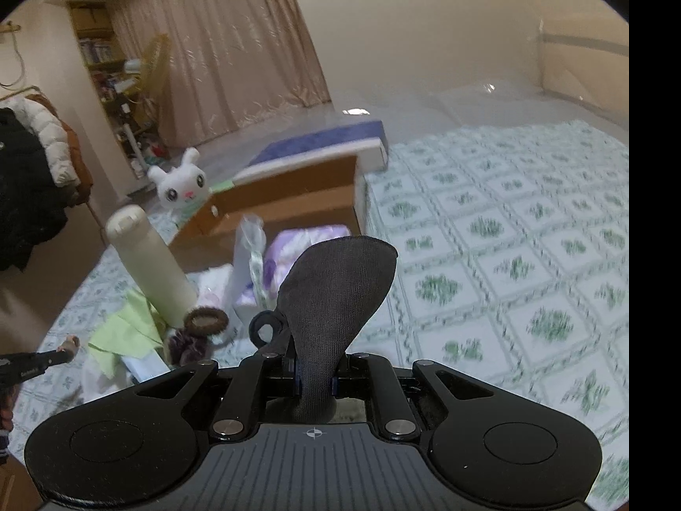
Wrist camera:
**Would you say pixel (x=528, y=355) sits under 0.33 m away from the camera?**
Yep

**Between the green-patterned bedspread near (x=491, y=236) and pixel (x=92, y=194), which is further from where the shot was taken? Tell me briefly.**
Probably pixel (x=92, y=194).

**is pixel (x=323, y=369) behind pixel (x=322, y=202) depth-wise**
Nope

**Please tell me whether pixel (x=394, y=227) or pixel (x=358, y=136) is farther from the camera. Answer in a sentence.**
My answer is pixel (x=358, y=136).

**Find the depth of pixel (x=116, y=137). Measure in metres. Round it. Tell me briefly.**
Somewhere near 1.56 m.

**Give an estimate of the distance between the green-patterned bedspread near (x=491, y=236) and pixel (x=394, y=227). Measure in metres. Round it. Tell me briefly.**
approx 0.14 m

